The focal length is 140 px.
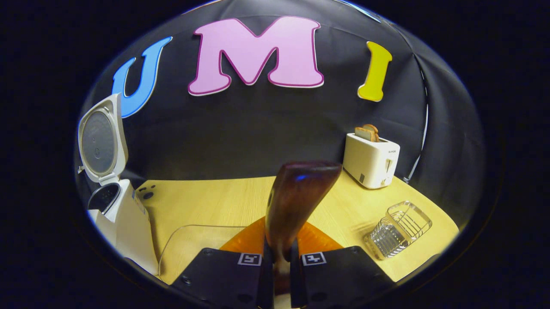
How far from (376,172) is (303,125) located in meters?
0.284

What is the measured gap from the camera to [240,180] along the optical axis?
19.33 inches

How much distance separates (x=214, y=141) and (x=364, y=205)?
48.0 cm

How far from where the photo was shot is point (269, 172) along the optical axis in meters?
0.499

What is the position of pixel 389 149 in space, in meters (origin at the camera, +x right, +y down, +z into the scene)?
(0.334, -0.029, 0.309)

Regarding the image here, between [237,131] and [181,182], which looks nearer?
[237,131]

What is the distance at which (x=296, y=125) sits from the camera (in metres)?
0.404

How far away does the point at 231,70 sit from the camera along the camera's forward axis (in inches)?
10.21

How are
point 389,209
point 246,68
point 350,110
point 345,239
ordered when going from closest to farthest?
point 389,209
point 345,239
point 246,68
point 350,110

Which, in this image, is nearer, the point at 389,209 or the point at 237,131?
the point at 389,209

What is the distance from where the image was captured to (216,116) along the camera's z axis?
1.099 ft

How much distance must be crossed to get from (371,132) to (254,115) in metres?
0.369

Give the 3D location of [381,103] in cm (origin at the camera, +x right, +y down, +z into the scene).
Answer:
(43.1, -25.9, 40.6)

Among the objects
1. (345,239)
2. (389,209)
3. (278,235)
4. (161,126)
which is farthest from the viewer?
(161,126)

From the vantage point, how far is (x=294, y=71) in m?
0.288

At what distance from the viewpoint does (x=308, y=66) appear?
281 millimetres

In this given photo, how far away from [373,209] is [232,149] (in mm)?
461

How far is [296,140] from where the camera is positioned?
0.437 meters

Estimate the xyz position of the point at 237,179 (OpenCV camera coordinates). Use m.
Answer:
(-0.144, 0.087, 0.495)

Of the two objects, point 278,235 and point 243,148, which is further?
point 243,148

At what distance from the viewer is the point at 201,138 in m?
0.365

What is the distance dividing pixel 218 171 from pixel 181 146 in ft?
0.536

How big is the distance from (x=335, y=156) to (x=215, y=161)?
44.5 cm
